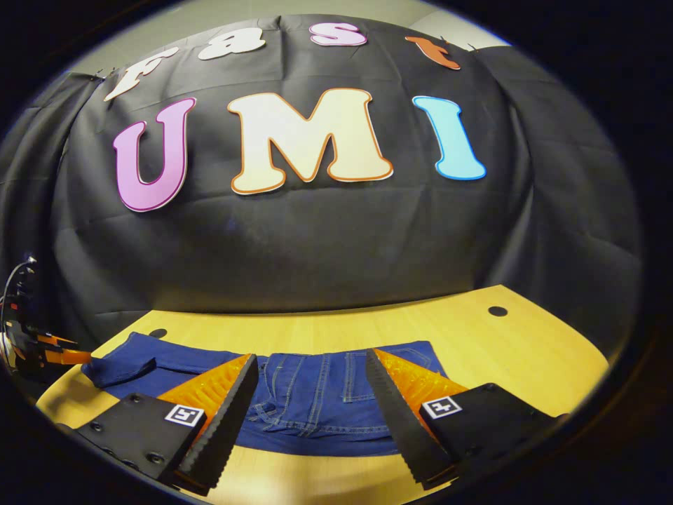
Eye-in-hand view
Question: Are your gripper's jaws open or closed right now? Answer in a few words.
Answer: They are open.

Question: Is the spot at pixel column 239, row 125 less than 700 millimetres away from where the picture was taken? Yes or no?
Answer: Yes

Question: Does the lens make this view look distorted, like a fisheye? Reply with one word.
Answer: Yes

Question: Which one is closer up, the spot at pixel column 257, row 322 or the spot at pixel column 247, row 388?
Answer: The spot at pixel column 247, row 388

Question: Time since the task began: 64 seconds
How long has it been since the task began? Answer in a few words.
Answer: 64 seconds

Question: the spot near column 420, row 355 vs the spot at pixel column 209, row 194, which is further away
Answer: The spot at pixel column 209, row 194

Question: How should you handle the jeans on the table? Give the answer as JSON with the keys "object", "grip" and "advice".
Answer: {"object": "jeans", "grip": "pinch the fabric at an edge", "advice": "lift slowly and keep the cloth from bunching up"}

